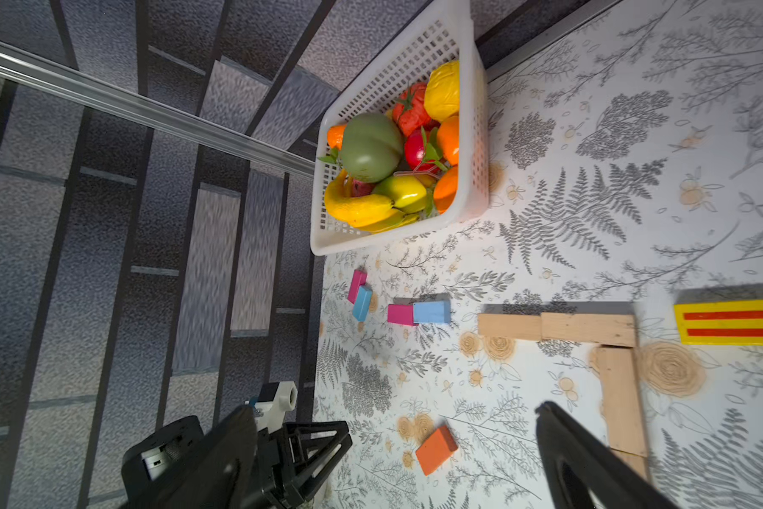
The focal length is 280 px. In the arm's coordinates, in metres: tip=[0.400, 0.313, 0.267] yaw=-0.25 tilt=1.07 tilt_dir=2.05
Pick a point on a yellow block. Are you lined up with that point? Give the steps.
Yellow block: pixel (715, 320)
Spot straight below the gripper: (613, 369)
Offset right in the picture ≈ 0.067 m
Offset up in the picture ≈ 0.037 m
Picture right, in the arm's axes = (cos(yaw), sin(yaw)) = (cos(-0.25), sin(-0.25)) = (0.969, -0.247)
Picture up, in the arm's axes = (-sin(yaw), cos(yaw)) = (0.247, 0.969)
Move = offset right · picture right + offset up · picture up = 0.067 · (0.969, -0.247) + 0.037 · (0.247, 0.969) = (0.074, 0.019) m
Goal = tip + move = (0.400, 0.313) + (0.074, 0.019) = (0.474, 0.332) m
Length of the move = √(0.074² + 0.019²) = 0.076 m
Lined up (within 0.02 m)? 0.076 ≥ 0.02, so no
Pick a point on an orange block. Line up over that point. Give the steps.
Orange block: pixel (438, 448)
Spot straight below the gripper: (613, 369)
Offset right in the picture ≈ -0.204 m
Offset up in the picture ≈ -0.107 m
Picture right, in the arm's axes = (cos(yaw), sin(yaw)) = (cos(-0.25), sin(-0.25)) = (0.969, -0.247)
Picture up, in the arm's axes = (-sin(yaw), cos(yaw)) = (0.247, 0.969)
Move = offset right · picture right + offset up · picture up = -0.204 · (0.969, -0.247) + (-0.107) · (0.247, 0.969) = (-0.224, -0.053) m
Goal = tip + move = (0.400, 0.313) + (-0.224, -0.053) = (0.176, 0.260) m
Length of the move = √((-0.224)² + (-0.053)²) = 0.230 m
Lined up before moving (within 0.02 m)? 0.230 ≥ 0.02, so no
